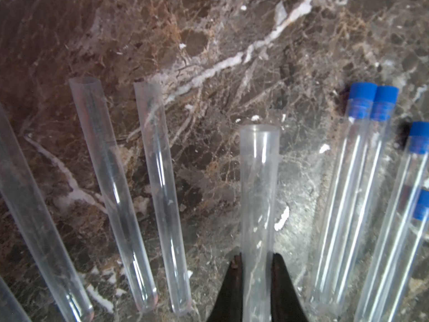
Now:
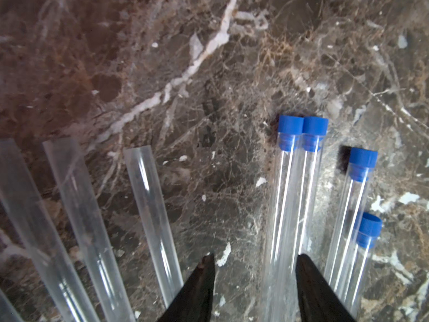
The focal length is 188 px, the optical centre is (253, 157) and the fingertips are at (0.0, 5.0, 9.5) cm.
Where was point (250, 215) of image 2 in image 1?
[311, 180]
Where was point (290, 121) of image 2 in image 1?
[364, 87]
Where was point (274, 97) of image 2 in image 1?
[345, 69]
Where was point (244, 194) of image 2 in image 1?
[308, 159]
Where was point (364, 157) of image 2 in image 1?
[428, 129]
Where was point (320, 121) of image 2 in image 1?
[392, 90]
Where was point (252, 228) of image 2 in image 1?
[311, 194]
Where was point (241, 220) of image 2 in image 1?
[301, 185]
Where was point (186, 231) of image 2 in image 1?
[251, 191]
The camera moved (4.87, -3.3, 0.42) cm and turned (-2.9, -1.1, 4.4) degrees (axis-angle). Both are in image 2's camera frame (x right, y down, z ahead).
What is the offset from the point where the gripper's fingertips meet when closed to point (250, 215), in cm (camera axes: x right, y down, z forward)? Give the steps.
In image 1: (311, 180)
Lens distortion: small
With the camera's turn undone = (311, 180) rotated by (2.9, 1.1, -4.4) degrees = (316, 166)
Disparity in x = 316 - 250 = 66 px
Pixels from centre = 316 - 253 = 63 px
Depth = (focal length * move right - pixels from centre * move ahead) / disparity = (188 * 4.87 - 63 * 0.42) / 66 = (915.56 - 26.46) / 66 = 889.1 / 66 = 13.5 cm
Right of the camera ≈ -0.2 cm
Down from the camera ≈ 3.9 cm
From the fingertips = (right, down, depth) - fingertips = (-0.2, 3.9, 13.5) - (0.0, 5.0, 9.5) = (-0.2, -1.1, 4.0) cm
Between the fingers? no
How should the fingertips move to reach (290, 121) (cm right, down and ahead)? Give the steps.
In image 1: (364, 87)
Lens distortion: small
With the camera's turn undone = (364, 87) rotated by (2.9, 1.1, -4.4) degrees = (365, 66)
Disparity in x = 365 - 290 = 75 px
Pixels from centre = 365 - 253 = 112 px
Depth = (focal length * move right - pixels from centre * move ahead) / disparity = (188 * 4.87 - 112 * 0.42) / 75 = (915.56 - 47.04) / 75 = 868.52 / 75 = 11.6 cm
Right of the camera = (x - centre x) * depth / focal length = (290 - 253) * 11.6 / 188 = 2.3 cm
Down from the camera = (y - centre y) * depth / focal length = (121 - 157) * 11.6 / 188 = -2.2 cm
From the fingertips = (right, down, depth) - fingertips = (2.3, -2.2, 11.6) - (0.0, 5.0, 9.5) = (2.3, -7.2, 2.1) cm
Between the fingers? no
